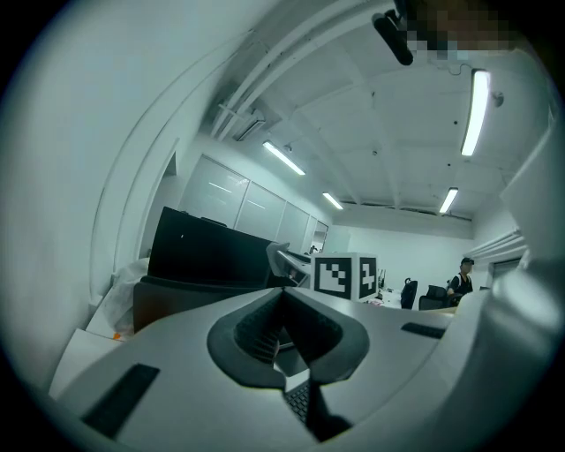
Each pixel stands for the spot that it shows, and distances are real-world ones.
Euclidean the point at (368, 120)–the point at (319, 217): 3.6 metres
Euclidean the point at (380, 253)–the point at (362, 166): 3.0 metres
Euclidean the point at (371, 214)–the point at (183, 210): 5.8 metres
